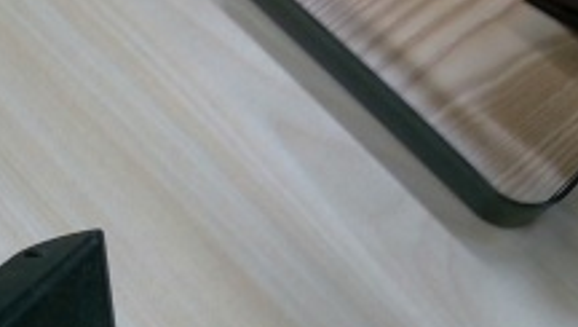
distance the tray at [359, 81] and pixel [448, 76]
(Unit: centimetres)
4.1 cm
how about the tray at [359, 81], is it farther than 40 cm from the camera
no
Please compute the straight-line distance between pixel [276, 215] and pixel [330, 210]. (Unit: centimetres)
2.2 cm
